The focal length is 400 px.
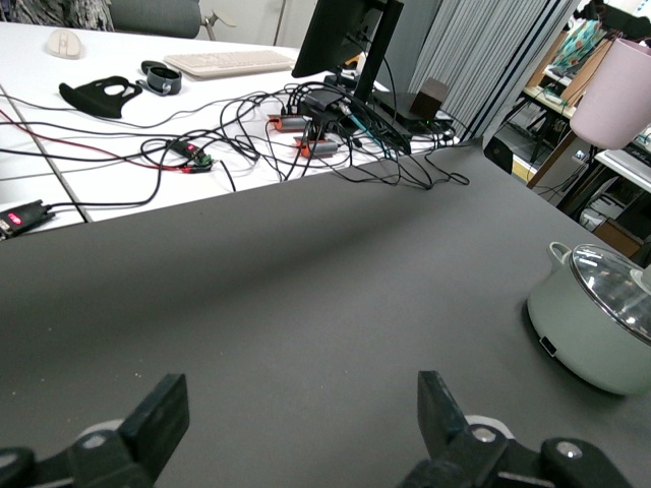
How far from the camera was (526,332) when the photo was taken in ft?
2.317

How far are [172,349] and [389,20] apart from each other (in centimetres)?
88.6

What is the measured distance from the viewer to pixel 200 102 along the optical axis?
926 mm

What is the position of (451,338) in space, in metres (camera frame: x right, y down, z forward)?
(0.196, 0.144, 0.632)

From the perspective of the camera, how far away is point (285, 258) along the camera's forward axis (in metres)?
0.636

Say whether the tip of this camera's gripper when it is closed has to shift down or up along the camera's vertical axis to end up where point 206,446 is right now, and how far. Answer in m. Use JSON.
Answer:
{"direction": "down", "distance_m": 0.141}

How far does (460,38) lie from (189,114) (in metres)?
1.996

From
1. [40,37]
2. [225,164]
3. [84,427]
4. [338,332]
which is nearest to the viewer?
[84,427]

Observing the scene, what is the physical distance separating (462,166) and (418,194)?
30.9 cm

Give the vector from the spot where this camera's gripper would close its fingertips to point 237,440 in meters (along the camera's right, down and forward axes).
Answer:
(-0.086, 0.142, 0.251)

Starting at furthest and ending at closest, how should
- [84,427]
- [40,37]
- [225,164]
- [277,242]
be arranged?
[40,37]
[225,164]
[277,242]
[84,427]

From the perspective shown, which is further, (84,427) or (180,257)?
(180,257)

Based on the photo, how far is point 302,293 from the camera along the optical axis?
23.37 inches

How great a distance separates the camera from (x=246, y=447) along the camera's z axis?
1.353ft

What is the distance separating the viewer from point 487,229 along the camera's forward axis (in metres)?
0.940

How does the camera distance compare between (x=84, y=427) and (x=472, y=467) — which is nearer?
(x=472, y=467)

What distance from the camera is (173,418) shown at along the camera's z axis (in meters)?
0.137

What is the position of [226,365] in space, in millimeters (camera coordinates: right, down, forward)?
(-123, 141, 471)

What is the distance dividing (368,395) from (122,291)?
1.116 feet

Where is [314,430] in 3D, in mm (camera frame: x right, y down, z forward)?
(-16, 210, 451)

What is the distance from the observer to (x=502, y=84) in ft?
3.927

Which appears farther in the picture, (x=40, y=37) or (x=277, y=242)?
(x=40, y=37)

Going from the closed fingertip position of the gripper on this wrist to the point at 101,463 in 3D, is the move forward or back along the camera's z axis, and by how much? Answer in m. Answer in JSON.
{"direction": "back", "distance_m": 0.069}

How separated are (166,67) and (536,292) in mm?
944

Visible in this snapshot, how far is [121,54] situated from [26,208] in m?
0.623

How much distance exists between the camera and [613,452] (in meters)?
0.575

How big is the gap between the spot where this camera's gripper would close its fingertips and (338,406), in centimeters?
34.4
